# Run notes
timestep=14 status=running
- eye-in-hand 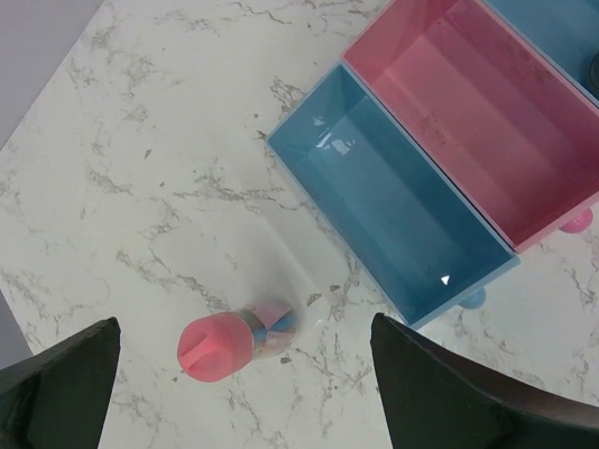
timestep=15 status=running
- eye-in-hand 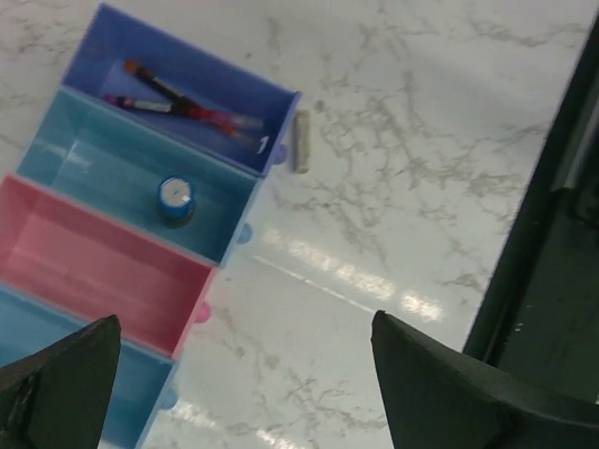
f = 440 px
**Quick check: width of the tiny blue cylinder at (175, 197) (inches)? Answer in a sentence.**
The real-world width of the tiny blue cylinder at (175, 197) is close to 1.0 in.

